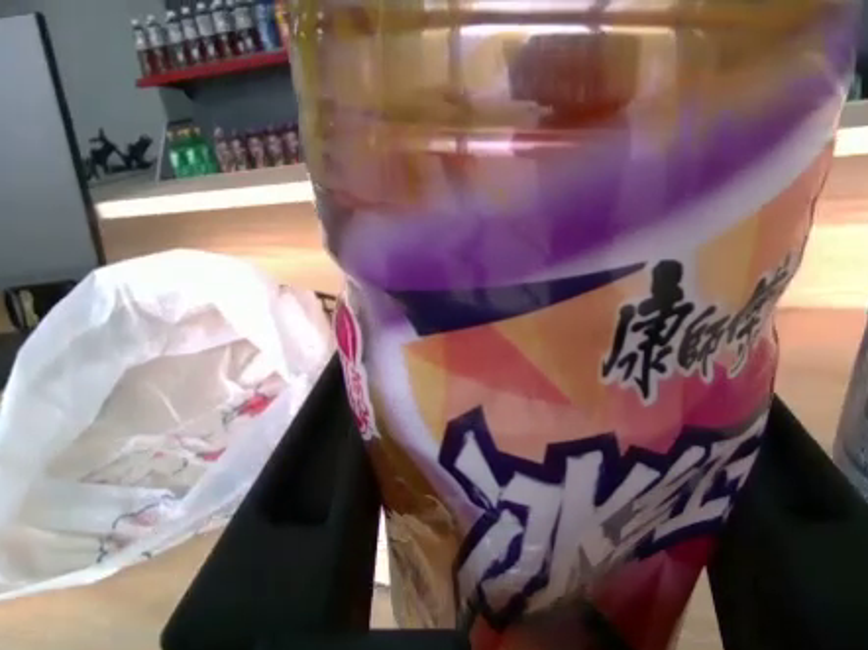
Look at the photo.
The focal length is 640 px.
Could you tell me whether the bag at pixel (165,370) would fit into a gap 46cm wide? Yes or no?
Yes
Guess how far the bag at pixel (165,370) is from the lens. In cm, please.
Estimated at 62.8cm.
